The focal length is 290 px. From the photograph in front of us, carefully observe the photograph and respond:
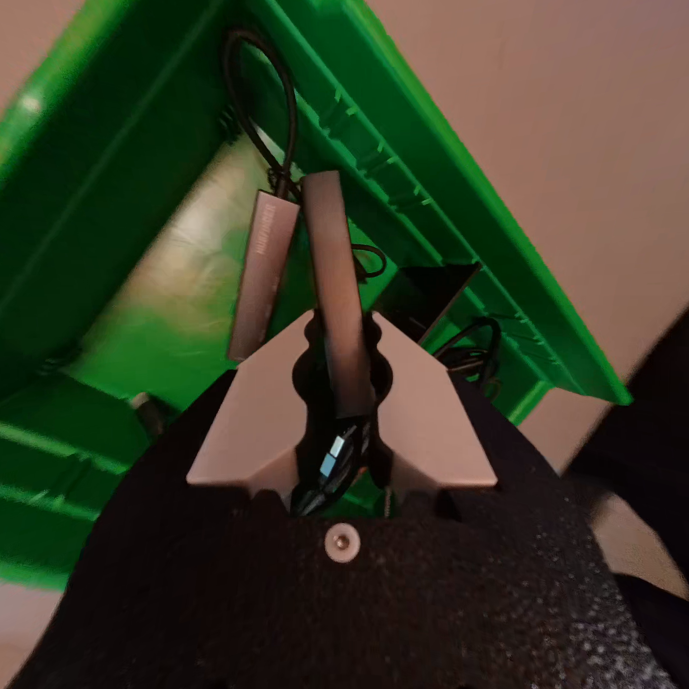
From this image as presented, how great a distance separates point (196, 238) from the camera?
171mm

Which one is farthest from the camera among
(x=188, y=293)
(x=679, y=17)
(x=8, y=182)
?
(x=679, y=17)

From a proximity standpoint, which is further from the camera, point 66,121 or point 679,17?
point 679,17

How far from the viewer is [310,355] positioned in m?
0.11

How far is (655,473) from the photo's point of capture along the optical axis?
0.31 metres

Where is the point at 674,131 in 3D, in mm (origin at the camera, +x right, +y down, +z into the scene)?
(294, -190, 258)

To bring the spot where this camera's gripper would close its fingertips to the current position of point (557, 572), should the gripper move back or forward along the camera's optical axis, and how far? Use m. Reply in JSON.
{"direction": "back", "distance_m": 0.103}

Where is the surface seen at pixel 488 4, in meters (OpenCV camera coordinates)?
(0.091, -0.214, 0.182)

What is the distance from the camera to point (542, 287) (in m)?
0.14

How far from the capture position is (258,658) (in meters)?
0.04

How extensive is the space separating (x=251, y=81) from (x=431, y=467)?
0.17 meters

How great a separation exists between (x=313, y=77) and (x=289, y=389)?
0.12 metres

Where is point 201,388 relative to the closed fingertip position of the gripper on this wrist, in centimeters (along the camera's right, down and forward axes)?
(-9.8, 4.5, 4.6)

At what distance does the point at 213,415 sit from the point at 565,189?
31.1 cm

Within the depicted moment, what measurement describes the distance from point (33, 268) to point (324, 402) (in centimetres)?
11.5

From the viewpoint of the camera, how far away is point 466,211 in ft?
0.40

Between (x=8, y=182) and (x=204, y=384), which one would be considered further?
(x=204, y=384)

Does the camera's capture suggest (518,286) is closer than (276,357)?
No

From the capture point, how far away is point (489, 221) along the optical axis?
0.12m

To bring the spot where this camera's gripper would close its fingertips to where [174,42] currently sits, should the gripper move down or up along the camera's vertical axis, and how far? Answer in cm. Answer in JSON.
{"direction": "up", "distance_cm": 7.6}

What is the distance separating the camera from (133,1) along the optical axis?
0.07 m

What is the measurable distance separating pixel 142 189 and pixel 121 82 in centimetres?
4.8

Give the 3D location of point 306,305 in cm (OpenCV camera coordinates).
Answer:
(-2.7, -2.8, 20.3)

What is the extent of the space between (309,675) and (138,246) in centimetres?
18.2

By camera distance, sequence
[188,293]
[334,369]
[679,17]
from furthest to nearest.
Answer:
[679,17] > [188,293] > [334,369]

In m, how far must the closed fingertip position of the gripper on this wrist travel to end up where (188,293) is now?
0.10

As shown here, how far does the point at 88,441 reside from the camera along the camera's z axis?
14.7 centimetres
